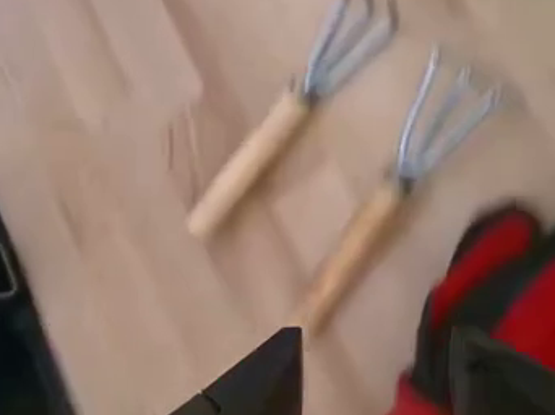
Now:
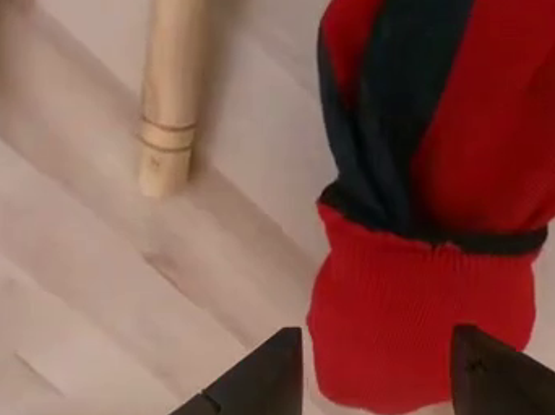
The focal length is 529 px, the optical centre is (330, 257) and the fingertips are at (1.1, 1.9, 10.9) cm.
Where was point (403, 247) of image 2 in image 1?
out of view
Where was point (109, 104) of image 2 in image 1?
[290, 272]
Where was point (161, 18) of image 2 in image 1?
[346, 242]
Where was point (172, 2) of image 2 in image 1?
[360, 233]
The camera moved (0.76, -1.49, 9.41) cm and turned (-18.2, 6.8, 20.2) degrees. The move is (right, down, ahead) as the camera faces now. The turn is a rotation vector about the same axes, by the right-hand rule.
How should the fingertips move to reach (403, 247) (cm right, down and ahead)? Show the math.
In image 1: out of view, so can't triangulate
Estimated depth: about 11.5 cm
Right of the camera = (x - centre x) * depth / focal length = (403 - 330) * 11.5 / 529 = 1.6 cm
Down from the camera = (y - centre y) * depth / focal length = (247 - 257) * 11.5 / 529 = -0.2 cm
Offset = (right, down, depth) - fingertips = (1.6, -0.2, 11.5) - (1.1, 1.9, 10.9) = (0.5, -2.1, 0.6) cm
Is that point where the fingertips would close? maybe
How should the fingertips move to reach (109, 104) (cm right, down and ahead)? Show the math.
In image 1: (290, 272)
Lens distortion: small
With the camera's turn undone = (290, 272) rotated by (18.2, -6.8, -20.2) degrees = (202, 127)
Disparity in x = 202 - 109 = 93 px
Pixels from centre = 202 - 330 = -128 px
Depth = (focal length * move right - pixels from centre * move ahead) / disparity = (529 * 0.76 - (-128) * 9.41) / 93 = (402.04 - (-1204.48)) / 93 = 1606.52 / 93 = 17.3 cm
Right of the camera = (x - centre x) * depth / focal length = (109 - 330) * 17.3 / 529 = -7.2 cm
Down from the camera = (y - centre y) * depth / focal length = (104 - 257) * 17.3 / 529 = -5.0 cm
Offset = (right, down, depth) - fingertips = (-7.2, -5.0, 17.3) - (1.1, 1.9, 10.9) = (-8.3, -6.9, 6.4) cm
Is that point where the fingertips would close? no
